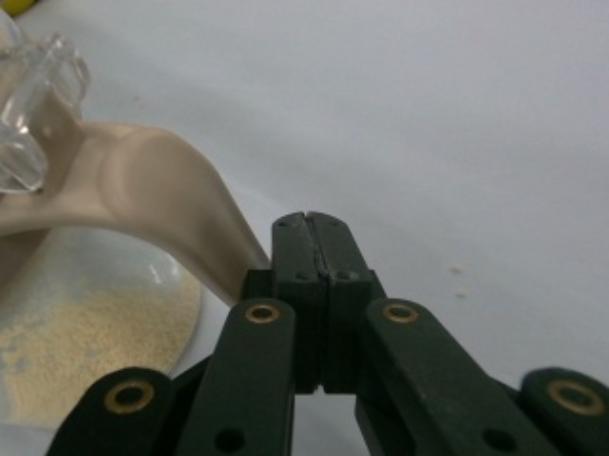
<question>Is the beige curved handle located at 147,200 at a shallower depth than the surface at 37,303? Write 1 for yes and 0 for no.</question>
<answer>1</answer>
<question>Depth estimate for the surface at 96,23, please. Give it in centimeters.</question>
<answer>23.9 centimeters, roughly.</answer>
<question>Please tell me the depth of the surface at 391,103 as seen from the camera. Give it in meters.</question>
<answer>Estimated at 0.179 meters.</answer>
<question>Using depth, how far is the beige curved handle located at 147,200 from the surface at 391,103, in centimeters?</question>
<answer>Best guess: 13.1 centimeters.</answer>
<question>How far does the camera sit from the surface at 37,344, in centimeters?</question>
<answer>13.5 centimeters from the camera.</answer>
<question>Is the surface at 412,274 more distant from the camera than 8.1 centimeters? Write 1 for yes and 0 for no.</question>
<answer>1</answer>
